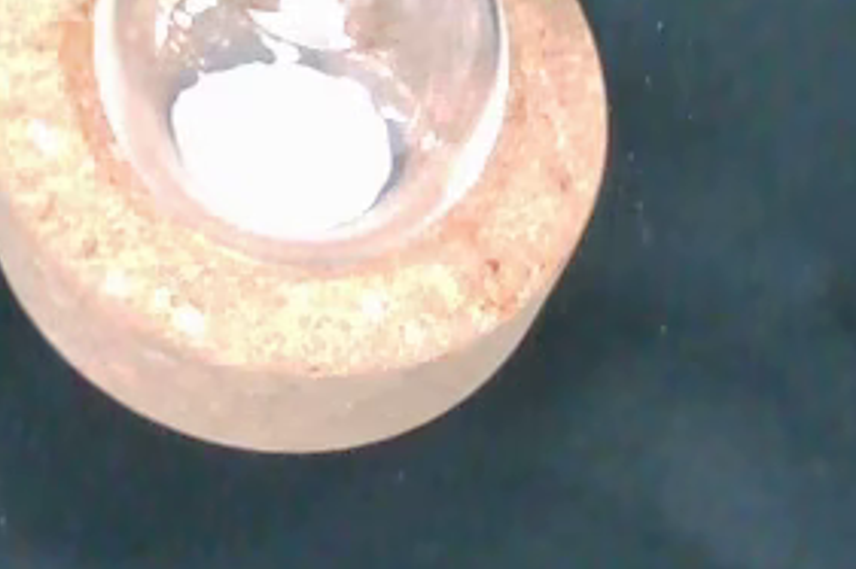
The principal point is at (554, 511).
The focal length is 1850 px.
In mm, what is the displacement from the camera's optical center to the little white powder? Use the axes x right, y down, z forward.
-31, -46, 224
